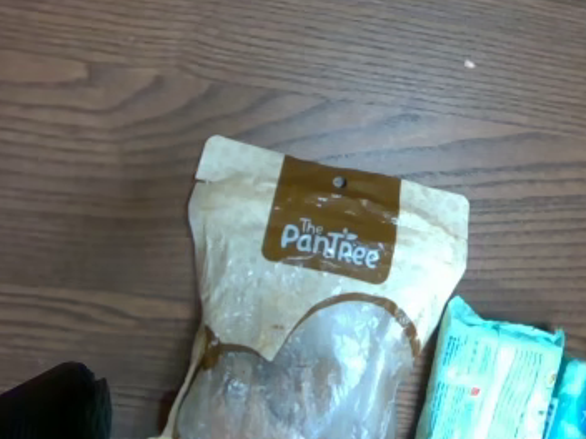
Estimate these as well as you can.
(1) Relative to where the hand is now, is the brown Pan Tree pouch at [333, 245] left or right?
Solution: The answer is left.
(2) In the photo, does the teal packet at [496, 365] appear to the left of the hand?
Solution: no
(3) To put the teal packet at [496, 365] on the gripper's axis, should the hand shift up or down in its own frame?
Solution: Move the gripper down.
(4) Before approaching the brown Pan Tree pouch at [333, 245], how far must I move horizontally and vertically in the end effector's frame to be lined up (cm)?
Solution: Go 1.5 cm left and 7.3 cm down.
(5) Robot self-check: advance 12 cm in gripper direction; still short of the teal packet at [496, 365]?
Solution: yes
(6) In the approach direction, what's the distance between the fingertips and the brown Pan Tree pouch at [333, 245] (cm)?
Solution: 17.9 cm forward.
